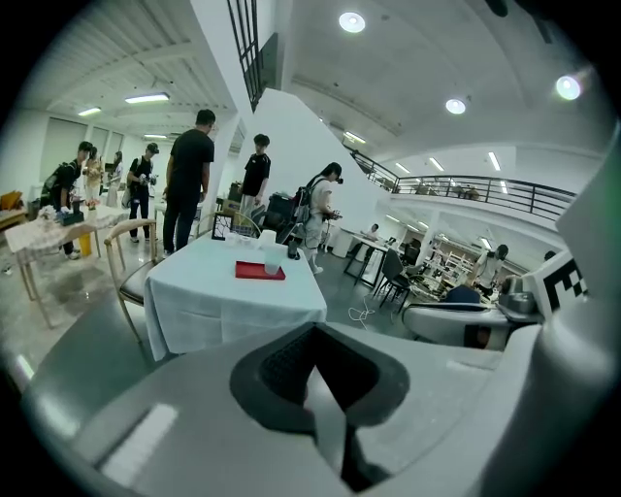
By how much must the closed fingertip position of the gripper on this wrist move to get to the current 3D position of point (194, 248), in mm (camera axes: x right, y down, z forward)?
(-534, -62, 449)

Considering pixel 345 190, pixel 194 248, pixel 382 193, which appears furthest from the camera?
pixel 382 193

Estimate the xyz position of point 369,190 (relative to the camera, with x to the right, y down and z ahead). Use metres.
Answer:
(1.551, -1.589, 3.626)

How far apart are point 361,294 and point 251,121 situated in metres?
4.239

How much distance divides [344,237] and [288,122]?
10.190ft

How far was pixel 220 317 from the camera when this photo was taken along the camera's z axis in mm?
385

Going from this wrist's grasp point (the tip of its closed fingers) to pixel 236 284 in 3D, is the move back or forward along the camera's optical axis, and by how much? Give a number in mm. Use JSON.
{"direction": "forward", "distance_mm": 338}

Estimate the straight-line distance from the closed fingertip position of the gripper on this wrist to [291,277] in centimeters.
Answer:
53.1

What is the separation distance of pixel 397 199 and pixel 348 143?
261.4cm

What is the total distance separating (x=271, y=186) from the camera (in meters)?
3.077

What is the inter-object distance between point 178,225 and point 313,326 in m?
1.581

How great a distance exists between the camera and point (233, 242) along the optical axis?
692 millimetres

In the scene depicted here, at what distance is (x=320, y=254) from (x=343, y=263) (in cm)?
56.4

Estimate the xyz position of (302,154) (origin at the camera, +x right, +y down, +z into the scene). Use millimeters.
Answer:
(-211, -2207, 3045)

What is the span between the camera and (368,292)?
7.238 feet

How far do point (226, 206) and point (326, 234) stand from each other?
7.440 feet

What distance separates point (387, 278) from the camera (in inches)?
72.48

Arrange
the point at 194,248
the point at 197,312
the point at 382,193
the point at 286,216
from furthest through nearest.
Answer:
the point at 382,193 → the point at 286,216 → the point at 194,248 → the point at 197,312

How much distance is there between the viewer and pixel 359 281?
253.4cm

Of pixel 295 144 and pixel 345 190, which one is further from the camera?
pixel 345 190

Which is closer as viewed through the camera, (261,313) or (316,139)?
(261,313)

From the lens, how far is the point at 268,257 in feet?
1.894

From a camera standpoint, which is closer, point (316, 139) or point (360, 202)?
point (316, 139)

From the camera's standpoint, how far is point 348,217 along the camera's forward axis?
3705 mm

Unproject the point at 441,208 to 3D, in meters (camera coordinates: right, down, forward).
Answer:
(3.762, -1.212, 3.352)

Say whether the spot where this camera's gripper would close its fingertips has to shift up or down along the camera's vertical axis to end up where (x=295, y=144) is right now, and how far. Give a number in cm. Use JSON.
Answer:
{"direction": "up", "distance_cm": 249.5}

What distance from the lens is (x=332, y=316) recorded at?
1.416 meters
